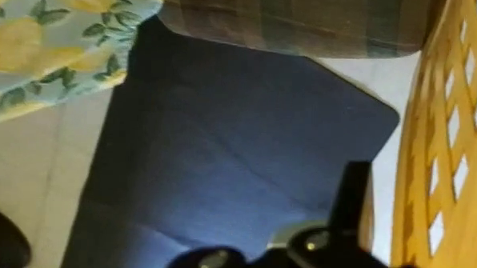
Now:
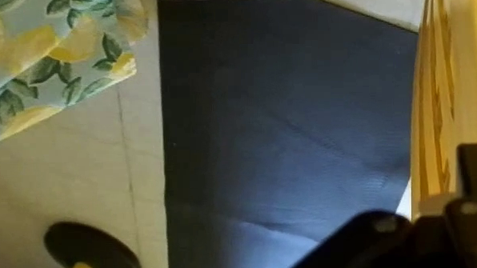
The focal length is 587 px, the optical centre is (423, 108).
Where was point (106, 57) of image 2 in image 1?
[106, 71]
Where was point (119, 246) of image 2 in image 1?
[16, 232]
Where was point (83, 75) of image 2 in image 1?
[81, 82]
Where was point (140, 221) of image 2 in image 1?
[47, 211]
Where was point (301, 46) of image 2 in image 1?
[262, 82]
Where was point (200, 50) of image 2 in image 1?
[163, 66]
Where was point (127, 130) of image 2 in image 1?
[65, 122]
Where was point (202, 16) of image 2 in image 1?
[175, 36]
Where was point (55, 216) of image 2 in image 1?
out of view
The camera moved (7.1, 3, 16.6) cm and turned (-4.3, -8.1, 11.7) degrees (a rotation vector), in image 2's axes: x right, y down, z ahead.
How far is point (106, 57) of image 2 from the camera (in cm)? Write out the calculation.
In image 1: (106, 71)
Lens distortion: small
Without the rotation = (106, 71) rotated by (4.3, 8.1, -11.7) degrees = (200, 84)
Shift in x = 200 − 106 = 94 px
Pixels from centre = 200 − 423 = -223 px
Depth = (focal length × move right − pixels from centre × move ahead) ÷ shift = (587 × 7.1 − (-223) × 16.6) ÷ 94 = (4167.7 − (-3701.8)) ÷ 94 = 7869.5 ÷ 94 = 83.7 cm
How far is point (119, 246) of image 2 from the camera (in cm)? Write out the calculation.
In image 1: (16, 232)
Lens distortion: small
Without the rotation = (16, 232) rotated by (4.3, 8.1, -11.7) degrees = (159, 243)
Shift in x = 159 − 119 = 40 px
Pixels from centre = 159 − 423 = -264 px
Depth = (focal length × move right − pixels from centre × move ahead) ÷ shift = (587 × 7.1 − (-264) × 16.6) ÷ 40 = (4167.7 − (-4382.4)) ÷ 40 = 8550.1 ÷ 40 = 213.8 cm
